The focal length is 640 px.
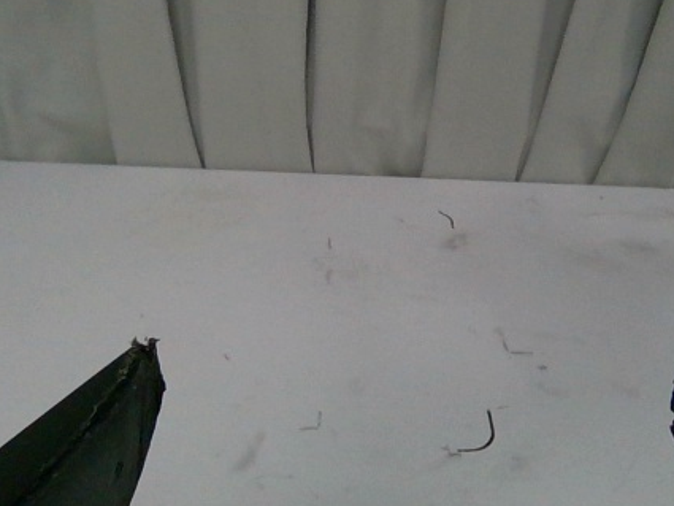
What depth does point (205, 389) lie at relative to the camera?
17.40 inches

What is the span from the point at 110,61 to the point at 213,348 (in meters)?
0.317

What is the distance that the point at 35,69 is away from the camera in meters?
0.631

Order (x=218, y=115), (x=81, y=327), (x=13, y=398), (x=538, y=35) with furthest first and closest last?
(x=218, y=115)
(x=538, y=35)
(x=81, y=327)
(x=13, y=398)

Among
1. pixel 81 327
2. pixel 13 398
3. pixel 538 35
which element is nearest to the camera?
pixel 13 398

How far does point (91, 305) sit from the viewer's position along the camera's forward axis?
51.5cm

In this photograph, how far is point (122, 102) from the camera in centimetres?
64.2

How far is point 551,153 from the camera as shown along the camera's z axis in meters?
0.671

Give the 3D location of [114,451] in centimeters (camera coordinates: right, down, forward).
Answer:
(-3.0, 2.6, 8.7)

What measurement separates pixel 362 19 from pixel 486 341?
1.028ft

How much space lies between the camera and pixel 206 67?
61.6cm

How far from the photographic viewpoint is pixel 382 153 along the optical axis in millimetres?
685

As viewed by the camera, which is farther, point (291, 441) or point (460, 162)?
point (460, 162)

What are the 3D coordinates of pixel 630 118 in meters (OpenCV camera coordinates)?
(0.300, -0.138, 0.630)

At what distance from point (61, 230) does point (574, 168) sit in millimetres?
535

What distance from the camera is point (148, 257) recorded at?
0.571 m

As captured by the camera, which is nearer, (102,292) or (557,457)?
(557,457)

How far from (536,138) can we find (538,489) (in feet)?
1.282

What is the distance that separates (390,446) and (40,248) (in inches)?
14.64

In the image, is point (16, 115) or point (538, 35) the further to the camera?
point (16, 115)

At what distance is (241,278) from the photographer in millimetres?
548

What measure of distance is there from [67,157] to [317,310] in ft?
1.238

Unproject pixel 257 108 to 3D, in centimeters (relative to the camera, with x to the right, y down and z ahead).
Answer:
(-8.2, -14.9, 64.7)
